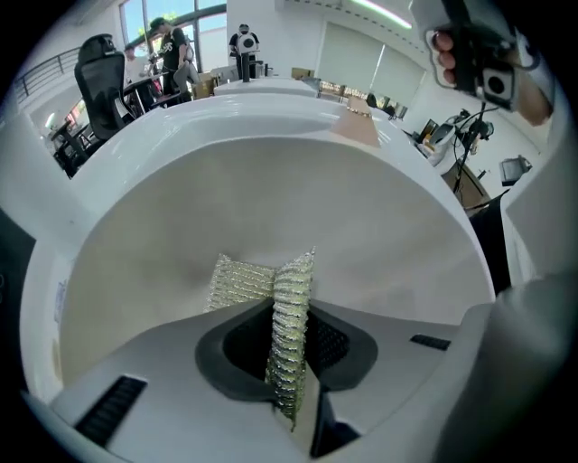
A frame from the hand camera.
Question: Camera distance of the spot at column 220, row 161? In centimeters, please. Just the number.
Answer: 9.2

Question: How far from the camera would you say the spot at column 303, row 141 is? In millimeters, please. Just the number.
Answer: 94

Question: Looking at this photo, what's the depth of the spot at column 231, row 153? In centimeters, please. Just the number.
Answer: 9.1

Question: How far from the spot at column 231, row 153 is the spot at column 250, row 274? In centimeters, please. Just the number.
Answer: 10.3

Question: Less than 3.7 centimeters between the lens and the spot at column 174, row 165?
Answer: Nope.

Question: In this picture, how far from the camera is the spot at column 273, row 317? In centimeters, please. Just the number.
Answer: 9.1

